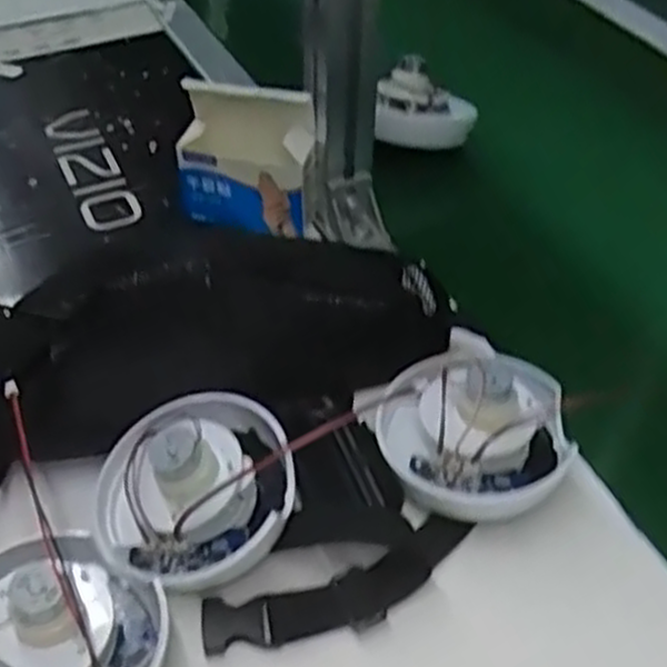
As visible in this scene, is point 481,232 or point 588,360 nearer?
point 481,232

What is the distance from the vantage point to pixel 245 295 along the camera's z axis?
51.5cm

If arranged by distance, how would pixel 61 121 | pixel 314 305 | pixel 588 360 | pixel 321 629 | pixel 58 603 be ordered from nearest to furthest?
pixel 58 603
pixel 321 629
pixel 314 305
pixel 61 121
pixel 588 360

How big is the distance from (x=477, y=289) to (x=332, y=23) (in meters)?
0.545

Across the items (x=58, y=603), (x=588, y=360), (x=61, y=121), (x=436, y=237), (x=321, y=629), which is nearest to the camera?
(x=58, y=603)

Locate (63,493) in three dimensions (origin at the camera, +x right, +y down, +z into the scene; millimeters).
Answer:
(-152, 90, 479)

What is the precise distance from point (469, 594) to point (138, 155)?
0.490 meters

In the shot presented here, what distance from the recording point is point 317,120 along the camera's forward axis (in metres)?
0.601

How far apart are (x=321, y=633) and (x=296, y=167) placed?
324 millimetres

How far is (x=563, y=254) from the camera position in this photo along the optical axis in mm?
1043

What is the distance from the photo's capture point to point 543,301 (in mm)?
1074

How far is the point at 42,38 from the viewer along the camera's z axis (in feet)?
2.834

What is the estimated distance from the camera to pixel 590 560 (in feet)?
1.415

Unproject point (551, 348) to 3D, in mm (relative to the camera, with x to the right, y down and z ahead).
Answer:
(280, 20, 1120)

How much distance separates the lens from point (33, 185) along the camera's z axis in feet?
2.310

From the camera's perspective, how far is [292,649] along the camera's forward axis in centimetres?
42.1

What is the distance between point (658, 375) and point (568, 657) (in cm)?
79.5

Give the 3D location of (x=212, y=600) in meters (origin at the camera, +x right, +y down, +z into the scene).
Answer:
(-0.061, 0.135, 0.428)

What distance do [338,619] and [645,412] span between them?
2.769ft

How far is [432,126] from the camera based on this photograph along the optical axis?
2.360ft

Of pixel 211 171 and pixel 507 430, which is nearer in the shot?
pixel 507 430

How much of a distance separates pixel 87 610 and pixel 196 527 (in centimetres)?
6.6

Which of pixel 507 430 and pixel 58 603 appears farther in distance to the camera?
pixel 507 430
